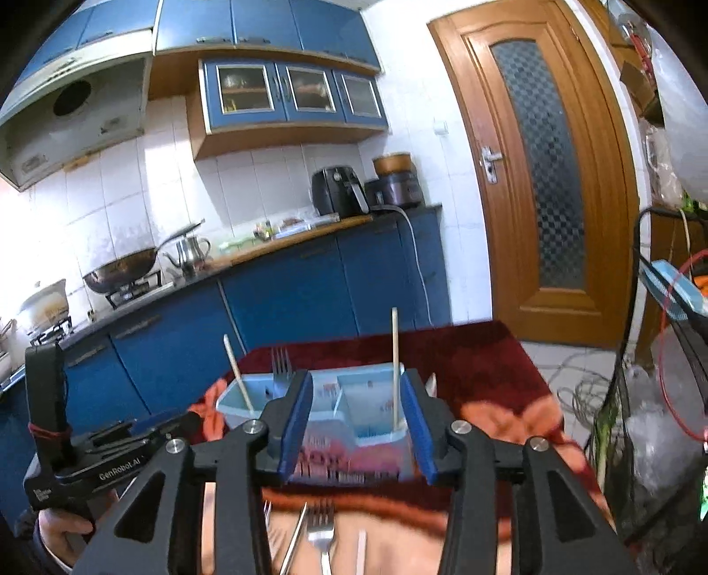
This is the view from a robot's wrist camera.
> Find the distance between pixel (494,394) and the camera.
~30.7 centimeters
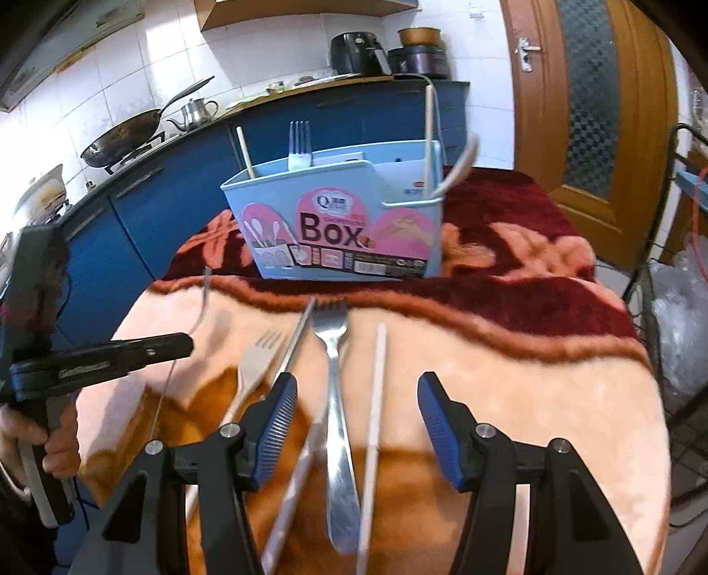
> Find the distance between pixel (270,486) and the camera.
~12.1 centimeters
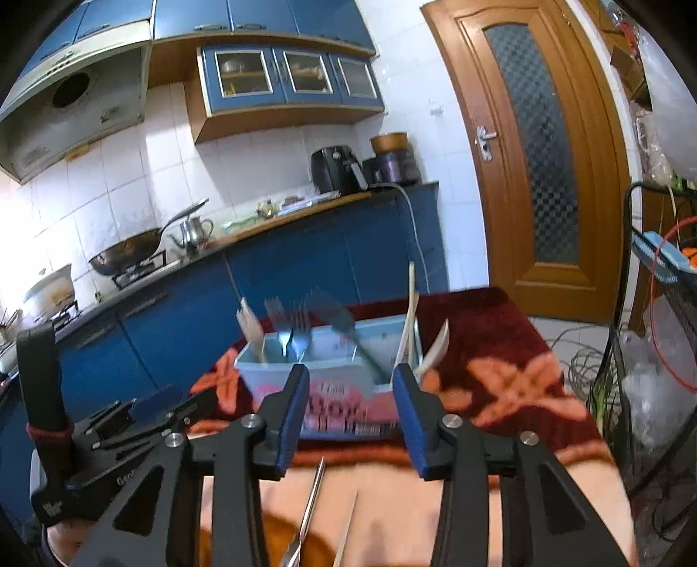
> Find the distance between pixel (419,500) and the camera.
~17.9 centimeters
